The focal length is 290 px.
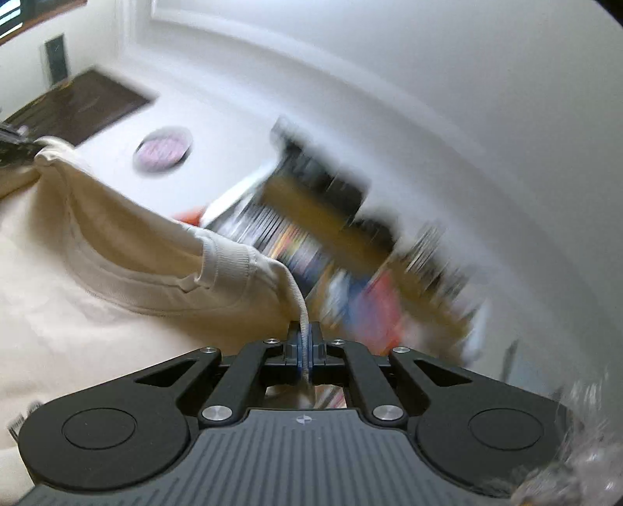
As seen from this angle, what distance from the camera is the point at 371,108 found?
117.6 cm

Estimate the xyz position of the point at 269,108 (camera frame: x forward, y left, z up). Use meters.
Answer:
(1.434, 0.172, 0.820)

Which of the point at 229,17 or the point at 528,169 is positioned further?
the point at 229,17

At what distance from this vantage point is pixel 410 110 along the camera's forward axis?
109.0 cm

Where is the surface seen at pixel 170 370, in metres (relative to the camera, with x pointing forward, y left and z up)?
(0.075, 0.039, -0.033)

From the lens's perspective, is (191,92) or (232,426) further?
(191,92)

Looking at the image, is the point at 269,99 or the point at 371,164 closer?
the point at 371,164

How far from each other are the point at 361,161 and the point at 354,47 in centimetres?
55.6

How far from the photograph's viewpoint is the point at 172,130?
1.377 meters

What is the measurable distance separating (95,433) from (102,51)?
9.935ft

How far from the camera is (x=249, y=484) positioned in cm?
3.7

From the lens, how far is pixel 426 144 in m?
1.123

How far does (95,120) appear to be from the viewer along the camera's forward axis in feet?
4.513

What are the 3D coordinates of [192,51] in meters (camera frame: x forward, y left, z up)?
(1.492, 0.735, 1.400)

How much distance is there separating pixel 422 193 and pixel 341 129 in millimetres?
491

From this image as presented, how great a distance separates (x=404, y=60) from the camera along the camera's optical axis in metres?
0.967

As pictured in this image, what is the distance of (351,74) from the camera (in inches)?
44.80

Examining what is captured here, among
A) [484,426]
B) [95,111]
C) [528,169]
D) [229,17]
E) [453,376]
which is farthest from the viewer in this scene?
[95,111]

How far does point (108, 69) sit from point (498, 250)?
308.6 cm

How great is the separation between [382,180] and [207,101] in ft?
3.802

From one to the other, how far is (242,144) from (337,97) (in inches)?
20.52

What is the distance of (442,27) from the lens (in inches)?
30.42

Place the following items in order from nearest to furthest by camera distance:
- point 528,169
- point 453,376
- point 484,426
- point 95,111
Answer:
1. point 484,426
2. point 453,376
3. point 528,169
4. point 95,111
